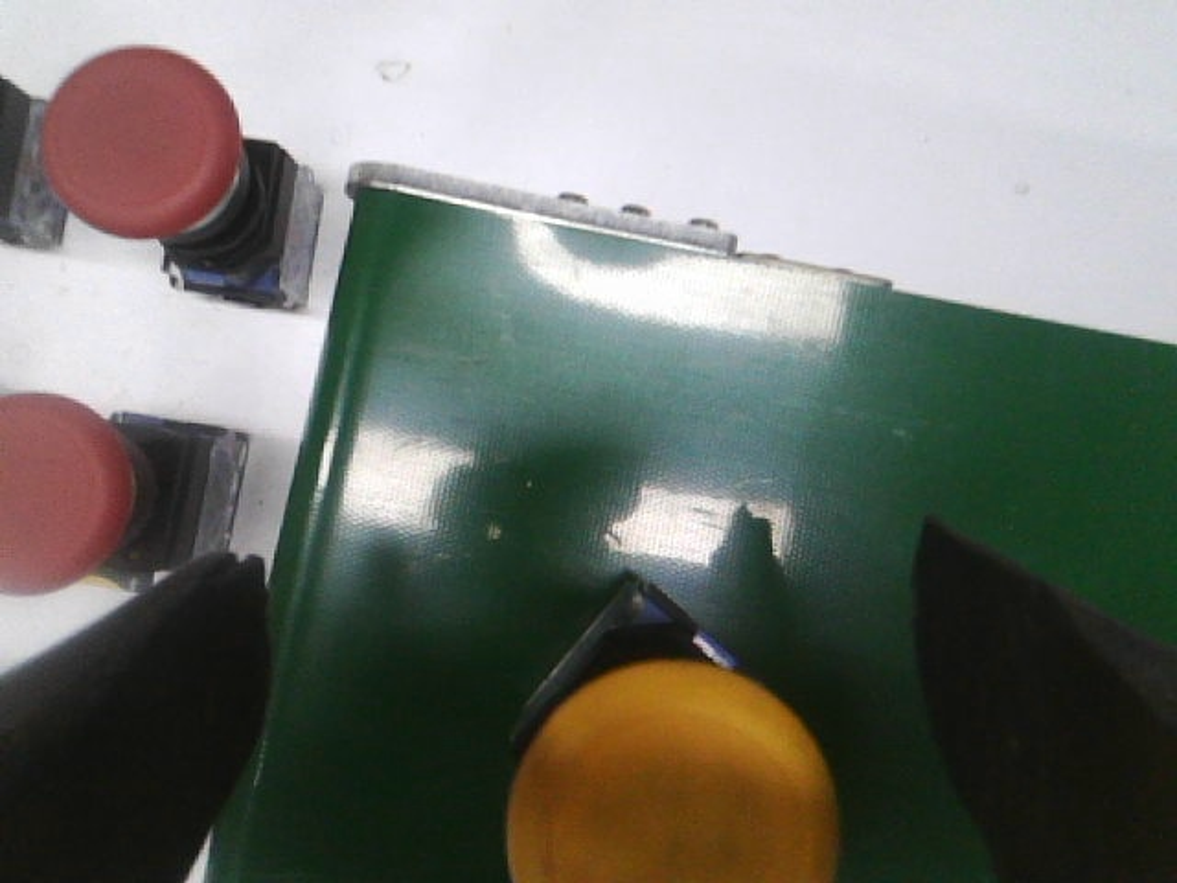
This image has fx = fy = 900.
> What's the red button at pixel x=140, y=138's width? Reply in plain English.
The real width of the red button at pixel x=140, y=138 is roughly 3.7 centimetres.
